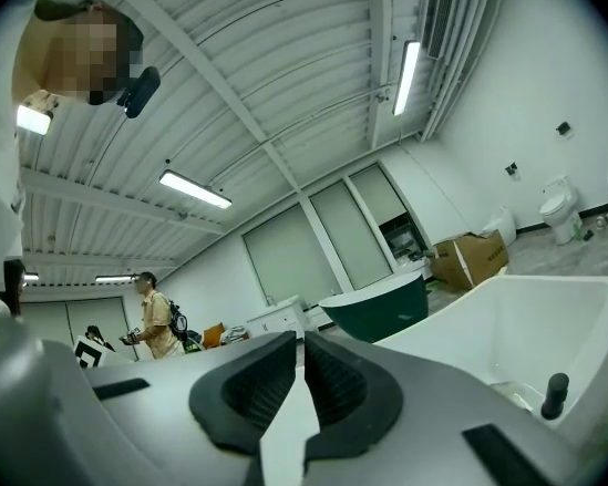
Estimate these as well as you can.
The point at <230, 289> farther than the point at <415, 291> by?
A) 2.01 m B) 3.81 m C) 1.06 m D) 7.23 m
A)
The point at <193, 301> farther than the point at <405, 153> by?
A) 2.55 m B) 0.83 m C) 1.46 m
B)
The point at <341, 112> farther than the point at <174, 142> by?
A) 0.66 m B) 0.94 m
A)
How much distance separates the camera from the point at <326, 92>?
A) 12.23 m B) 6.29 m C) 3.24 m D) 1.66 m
D)
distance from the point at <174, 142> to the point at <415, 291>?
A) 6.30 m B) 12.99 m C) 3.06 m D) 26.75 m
C)
